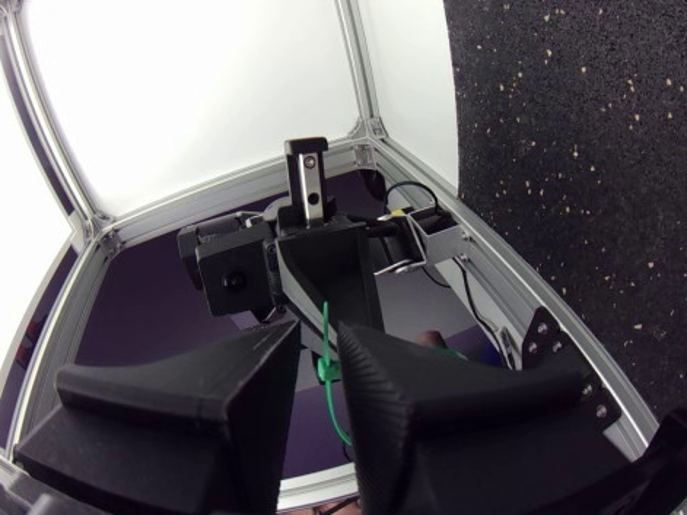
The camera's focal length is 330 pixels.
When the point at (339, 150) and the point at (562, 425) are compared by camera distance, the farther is the point at (339, 150).
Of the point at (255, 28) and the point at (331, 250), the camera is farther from the point at (255, 28).
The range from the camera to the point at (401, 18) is 16.9 in.
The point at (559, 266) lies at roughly 11.9 in from the camera.
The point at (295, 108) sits 27.6 in from the camera.
